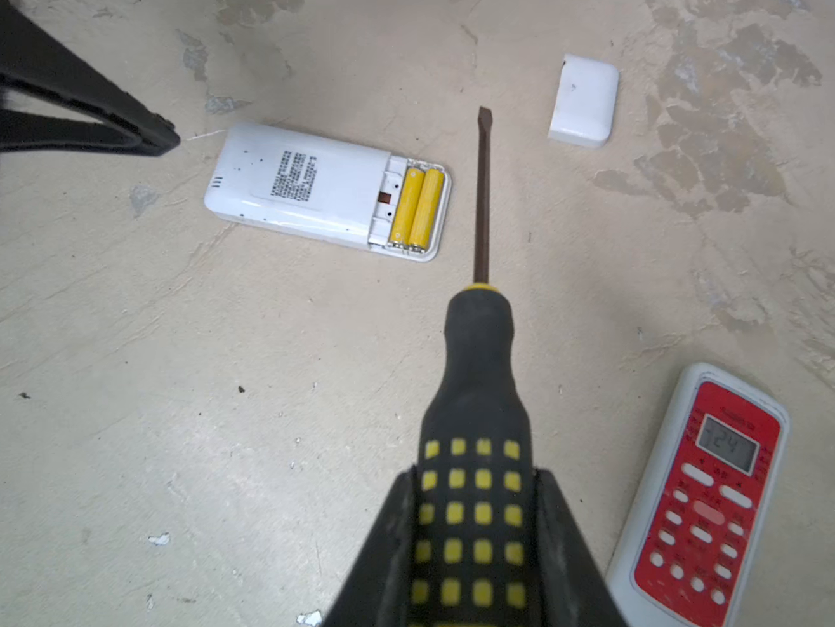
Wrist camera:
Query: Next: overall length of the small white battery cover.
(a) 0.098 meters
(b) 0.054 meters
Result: (b) 0.054 meters
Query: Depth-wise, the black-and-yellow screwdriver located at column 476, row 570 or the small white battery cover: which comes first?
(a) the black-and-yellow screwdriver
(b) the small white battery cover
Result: (a) the black-and-yellow screwdriver
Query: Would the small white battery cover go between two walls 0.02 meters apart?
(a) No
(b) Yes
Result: (a) No
